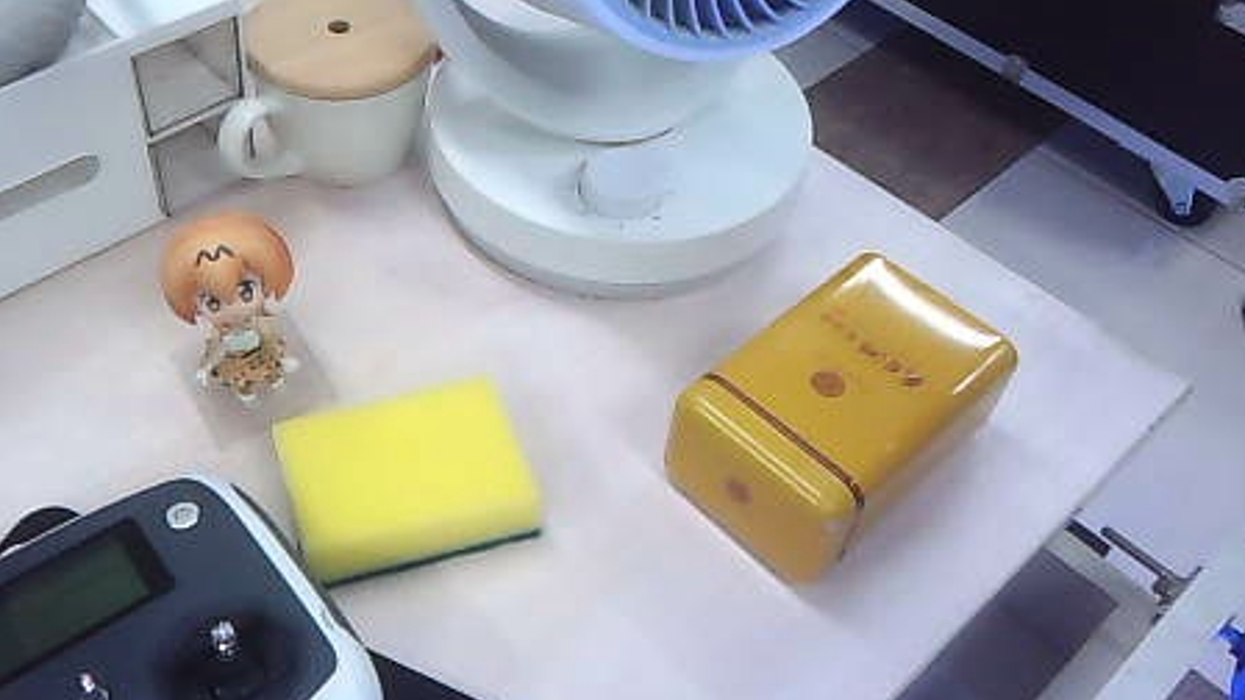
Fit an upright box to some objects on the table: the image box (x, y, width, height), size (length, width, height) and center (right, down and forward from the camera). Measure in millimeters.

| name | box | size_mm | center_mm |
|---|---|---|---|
| yellow tin box | [667, 253, 350, 328] | [134, 84, 62] | [92, 33, 575] |
| anime figurine | [158, 211, 142, 192] | [52, 39, 96] | [-173, -11, 549] |
| white mug | [217, 67, 211, 119] | [111, 31, 58] | [-157, -106, 656] |

